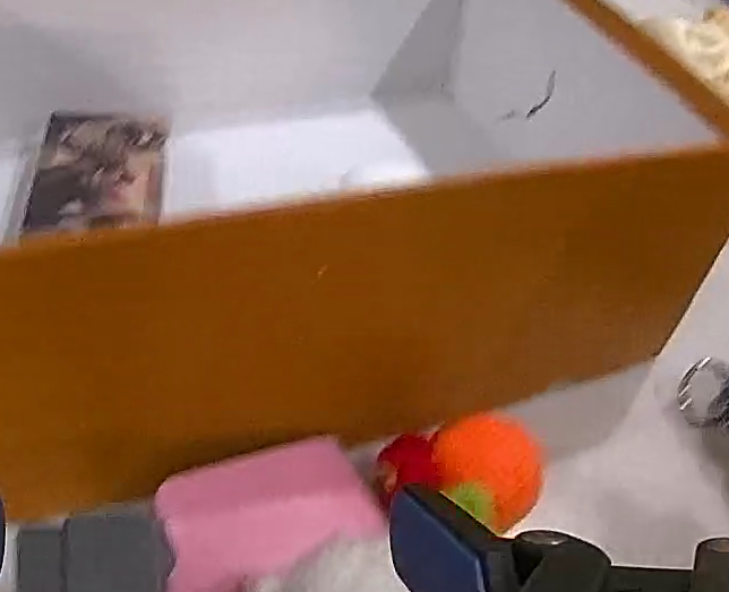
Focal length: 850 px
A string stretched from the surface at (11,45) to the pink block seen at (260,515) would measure nine inches.
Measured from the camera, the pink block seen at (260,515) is ten inches away.
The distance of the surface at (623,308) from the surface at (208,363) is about seven inches.
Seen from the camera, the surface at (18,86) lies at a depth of fourteen inches.
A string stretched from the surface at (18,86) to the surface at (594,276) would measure ten inches.
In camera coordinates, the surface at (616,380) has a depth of fourteen inches.
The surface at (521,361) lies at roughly twelve inches from the camera.
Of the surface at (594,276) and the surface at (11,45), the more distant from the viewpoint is the surface at (11,45).
